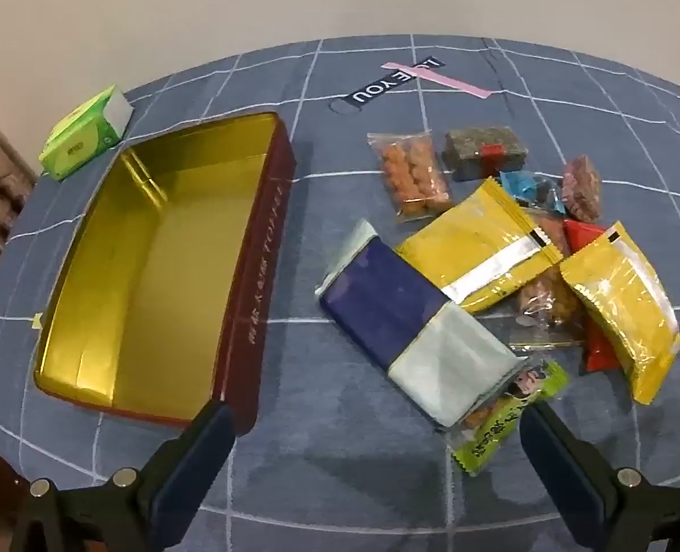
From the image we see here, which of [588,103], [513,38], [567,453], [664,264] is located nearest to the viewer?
[567,453]

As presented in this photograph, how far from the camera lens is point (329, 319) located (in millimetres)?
218

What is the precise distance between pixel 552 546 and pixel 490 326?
0.459 feet

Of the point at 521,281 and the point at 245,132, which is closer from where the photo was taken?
the point at 521,281

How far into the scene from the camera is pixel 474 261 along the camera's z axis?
193 millimetres

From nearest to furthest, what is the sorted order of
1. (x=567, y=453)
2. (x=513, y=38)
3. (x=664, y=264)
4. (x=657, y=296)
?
1. (x=567, y=453)
2. (x=657, y=296)
3. (x=664, y=264)
4. (x=513, y=38)

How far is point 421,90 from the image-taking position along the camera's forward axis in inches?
12.88

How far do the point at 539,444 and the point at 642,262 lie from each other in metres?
0.168

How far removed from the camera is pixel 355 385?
0.195 m

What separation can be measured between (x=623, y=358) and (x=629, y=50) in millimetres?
532

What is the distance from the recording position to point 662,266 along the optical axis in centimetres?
19.2

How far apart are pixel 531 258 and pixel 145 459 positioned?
0.277 meters

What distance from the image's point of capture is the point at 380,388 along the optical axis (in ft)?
0.628

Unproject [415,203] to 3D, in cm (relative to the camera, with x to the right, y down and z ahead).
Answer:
(5.1, -5.0, 23.3)

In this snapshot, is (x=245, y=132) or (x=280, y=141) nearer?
(x=280, y=141)

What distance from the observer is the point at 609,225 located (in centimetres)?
21.8

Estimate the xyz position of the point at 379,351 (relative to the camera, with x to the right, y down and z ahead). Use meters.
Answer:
(0.021, 0.041, 0.187)

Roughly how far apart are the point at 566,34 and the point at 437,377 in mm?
531

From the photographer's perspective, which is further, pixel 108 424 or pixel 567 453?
pixel 108 424

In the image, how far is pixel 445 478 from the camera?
0.159m

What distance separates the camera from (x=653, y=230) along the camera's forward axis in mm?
209

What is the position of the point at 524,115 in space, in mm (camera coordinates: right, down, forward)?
(180, -166, 292)

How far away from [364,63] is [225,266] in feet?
0.990
